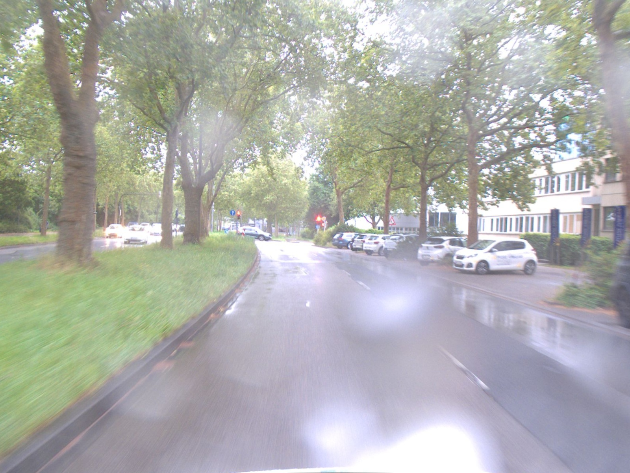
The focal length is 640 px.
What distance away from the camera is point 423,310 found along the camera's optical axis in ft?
41.5

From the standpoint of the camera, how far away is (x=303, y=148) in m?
59.3

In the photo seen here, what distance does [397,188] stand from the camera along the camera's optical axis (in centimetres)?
5402

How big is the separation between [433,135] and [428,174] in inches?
213

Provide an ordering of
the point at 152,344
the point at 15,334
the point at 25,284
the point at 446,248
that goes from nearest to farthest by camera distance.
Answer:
the point at 15,334
the point at 152,344
the point at 25,284
the point at 446,248

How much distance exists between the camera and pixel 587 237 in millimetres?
33776

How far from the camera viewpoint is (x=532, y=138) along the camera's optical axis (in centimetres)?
3336

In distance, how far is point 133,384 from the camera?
20.2 ft

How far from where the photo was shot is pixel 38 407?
15.3 ft

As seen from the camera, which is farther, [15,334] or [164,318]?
[164,318]

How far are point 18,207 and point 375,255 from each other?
150 ft

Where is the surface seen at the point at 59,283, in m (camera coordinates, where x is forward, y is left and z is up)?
(10.95, 4.33, -0.76)

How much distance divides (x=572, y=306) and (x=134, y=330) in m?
10.2

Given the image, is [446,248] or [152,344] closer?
[152,344]

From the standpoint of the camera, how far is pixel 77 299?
845 centimetres

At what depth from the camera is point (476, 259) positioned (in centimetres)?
2592

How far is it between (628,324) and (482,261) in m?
14.9

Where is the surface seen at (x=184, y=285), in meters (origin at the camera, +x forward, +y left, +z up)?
(12.24, 2.48, -0.90)

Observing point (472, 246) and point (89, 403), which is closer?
point (89, 403)

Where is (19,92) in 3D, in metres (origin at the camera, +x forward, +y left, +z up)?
(32.34, 14.81, 6.87)

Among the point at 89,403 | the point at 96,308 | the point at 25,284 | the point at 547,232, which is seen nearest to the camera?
the point at 89,403

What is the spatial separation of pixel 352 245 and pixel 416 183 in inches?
377

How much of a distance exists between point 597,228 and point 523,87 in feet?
67.1
